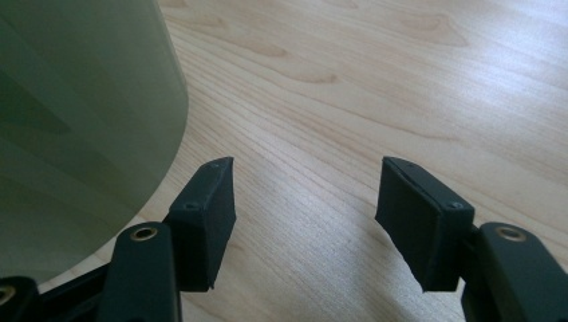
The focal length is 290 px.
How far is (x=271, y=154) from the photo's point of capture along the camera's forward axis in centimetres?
13.5

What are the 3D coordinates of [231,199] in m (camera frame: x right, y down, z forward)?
(-0.017, 0.013, 0.097)

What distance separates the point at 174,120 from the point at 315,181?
7.0 cm

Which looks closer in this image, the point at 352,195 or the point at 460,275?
the point at 460,275

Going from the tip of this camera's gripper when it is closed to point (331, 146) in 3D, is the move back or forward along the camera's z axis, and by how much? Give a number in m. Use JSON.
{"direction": "forward", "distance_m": 0.023}

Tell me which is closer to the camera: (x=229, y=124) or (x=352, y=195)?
(x=352, y=195)

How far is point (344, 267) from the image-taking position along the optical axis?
110mm

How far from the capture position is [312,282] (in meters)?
0.108

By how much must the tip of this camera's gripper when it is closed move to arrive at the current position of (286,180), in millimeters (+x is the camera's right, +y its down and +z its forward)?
(-8, 2, 16)

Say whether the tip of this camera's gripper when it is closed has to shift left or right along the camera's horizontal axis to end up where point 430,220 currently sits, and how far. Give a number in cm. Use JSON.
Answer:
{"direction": "right", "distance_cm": 2.6}

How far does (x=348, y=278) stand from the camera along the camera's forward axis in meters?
0.108

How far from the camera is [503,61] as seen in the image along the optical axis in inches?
5.98

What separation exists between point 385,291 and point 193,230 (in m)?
0.075

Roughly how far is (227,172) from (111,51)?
51 millimetres

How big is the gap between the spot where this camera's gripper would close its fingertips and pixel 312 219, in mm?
19

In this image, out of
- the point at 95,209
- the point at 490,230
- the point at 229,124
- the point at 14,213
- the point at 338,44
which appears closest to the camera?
the point at 490,230

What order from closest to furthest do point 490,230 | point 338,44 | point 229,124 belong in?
point 490,230, point 229,124, point 338,44

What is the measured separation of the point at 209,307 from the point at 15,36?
0.319ft

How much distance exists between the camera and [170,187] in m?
0.132

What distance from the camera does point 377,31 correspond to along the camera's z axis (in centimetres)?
16.9

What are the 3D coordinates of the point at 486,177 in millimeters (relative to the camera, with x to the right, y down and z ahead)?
(86, 7, 123)

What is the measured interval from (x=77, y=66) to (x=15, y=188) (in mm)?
38

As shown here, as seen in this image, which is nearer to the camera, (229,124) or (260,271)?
(260,271)

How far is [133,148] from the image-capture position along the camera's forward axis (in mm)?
110

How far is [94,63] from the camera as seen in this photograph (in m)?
0.083

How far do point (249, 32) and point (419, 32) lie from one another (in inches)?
3.91

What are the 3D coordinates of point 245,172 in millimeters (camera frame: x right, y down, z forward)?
(-17, 5, 132)
